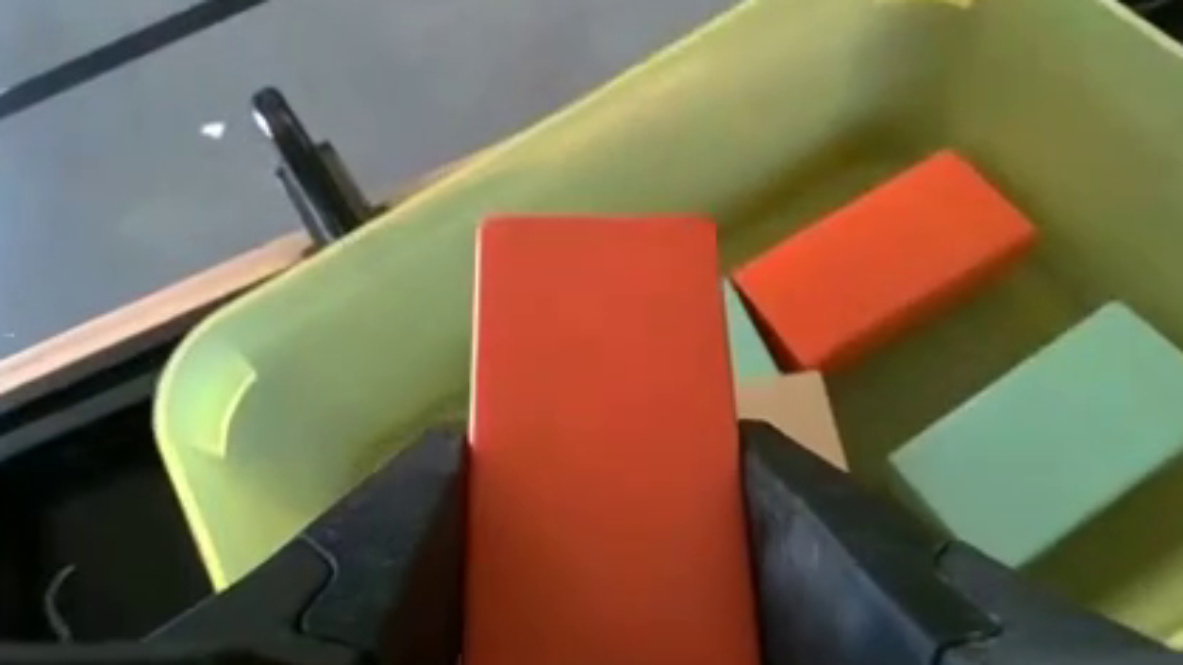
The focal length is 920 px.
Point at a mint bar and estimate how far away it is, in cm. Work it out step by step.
Pixel: (1065, 431)
Edges: (1017, 370), (1112, 503)
Size in the image = √((1112 - 1017)² + (503 - 370)²) = 163 px
True size ≈ 2.9 cm
Distance = focal length · true size / size in the image = 920 · 2.9 / 163 = 16.4 cm
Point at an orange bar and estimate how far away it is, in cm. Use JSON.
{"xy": [887, 258], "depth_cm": 19.7}
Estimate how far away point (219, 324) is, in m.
0.17
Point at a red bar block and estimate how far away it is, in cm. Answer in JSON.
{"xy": [604, 459], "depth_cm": 9.6}
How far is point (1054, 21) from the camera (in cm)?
17.7
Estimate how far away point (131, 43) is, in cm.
168.2
